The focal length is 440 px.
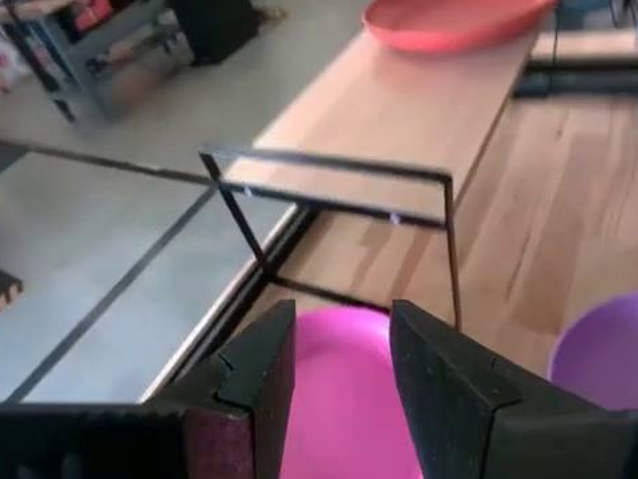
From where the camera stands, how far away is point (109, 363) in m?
1.589

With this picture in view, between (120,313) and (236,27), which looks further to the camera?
(236,27)

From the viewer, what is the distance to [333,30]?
11.550 ft

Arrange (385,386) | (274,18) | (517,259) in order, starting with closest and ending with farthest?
1. (385,386)
2. (517,259)
3. (274,18)

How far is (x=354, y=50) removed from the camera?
492 millimetres

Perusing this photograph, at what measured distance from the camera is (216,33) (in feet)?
11.534

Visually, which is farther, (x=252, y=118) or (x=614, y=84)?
(x=252, y=118)

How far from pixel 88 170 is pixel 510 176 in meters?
2.895

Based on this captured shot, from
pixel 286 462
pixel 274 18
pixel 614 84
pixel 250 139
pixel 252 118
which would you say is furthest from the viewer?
pixel 274 18

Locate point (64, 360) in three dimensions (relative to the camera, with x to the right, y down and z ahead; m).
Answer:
(-0.990, 0.471, 1.655)

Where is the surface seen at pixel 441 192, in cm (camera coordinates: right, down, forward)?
(8.1, -3.1, 29.1)

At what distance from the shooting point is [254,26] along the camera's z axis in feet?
12.627

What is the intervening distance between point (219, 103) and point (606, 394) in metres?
3.072

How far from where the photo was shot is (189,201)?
88.17 inches

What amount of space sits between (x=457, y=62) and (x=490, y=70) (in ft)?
0.124

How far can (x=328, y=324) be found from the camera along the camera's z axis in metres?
0.393

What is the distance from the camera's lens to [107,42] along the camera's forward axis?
3.187 metres

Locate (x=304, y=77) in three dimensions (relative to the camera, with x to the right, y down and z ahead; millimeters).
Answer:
(-105, -1113, 3010)

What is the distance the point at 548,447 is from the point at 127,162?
3011mm

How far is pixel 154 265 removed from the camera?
1939 mm

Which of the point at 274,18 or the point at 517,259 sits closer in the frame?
the point at 517,259

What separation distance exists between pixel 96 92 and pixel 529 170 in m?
3.430

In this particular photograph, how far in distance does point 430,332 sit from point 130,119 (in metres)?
3.586
